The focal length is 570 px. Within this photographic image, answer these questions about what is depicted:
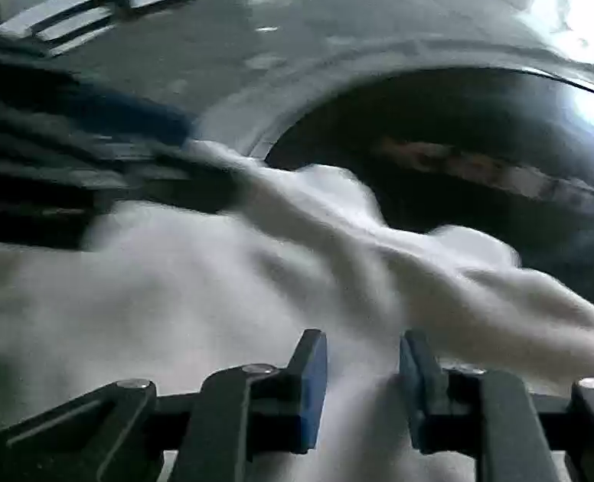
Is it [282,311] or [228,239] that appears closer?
[282,311]

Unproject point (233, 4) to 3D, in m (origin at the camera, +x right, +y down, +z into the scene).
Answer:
(-0.063, -0.215, 0.488)

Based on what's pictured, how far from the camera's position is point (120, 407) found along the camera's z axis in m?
0.082

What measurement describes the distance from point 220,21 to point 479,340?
0.389m

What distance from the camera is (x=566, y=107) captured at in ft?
0.962

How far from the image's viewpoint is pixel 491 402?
0.082m

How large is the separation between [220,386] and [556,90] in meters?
0.296

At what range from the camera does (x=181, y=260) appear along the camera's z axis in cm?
20.1

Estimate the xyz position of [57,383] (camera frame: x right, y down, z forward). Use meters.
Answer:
(-0.075, 0.044, 0.162)

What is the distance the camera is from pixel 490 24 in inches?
15.42

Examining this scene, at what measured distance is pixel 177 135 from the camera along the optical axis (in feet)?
0.643

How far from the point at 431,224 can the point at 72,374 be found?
0.156m

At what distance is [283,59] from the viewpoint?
0.380 meters

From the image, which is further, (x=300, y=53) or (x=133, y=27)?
(x=133, y=27)

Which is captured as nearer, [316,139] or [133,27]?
[316,139]

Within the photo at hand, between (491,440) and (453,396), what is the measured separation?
0.023 meters

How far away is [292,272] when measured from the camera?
186 mm

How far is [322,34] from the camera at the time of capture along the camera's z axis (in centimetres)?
40.7

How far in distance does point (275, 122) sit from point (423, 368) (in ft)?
0.781

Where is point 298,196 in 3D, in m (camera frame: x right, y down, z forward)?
(0.000, -0.017, 0.211)

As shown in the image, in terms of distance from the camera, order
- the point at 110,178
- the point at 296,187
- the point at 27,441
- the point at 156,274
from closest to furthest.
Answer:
the point at 27,441
the point at 110,178
the point at 156,274
the point at 296,187

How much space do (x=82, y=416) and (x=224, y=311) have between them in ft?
0.323

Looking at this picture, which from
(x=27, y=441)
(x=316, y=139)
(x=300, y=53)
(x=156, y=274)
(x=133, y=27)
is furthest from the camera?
(x=133, y=27)
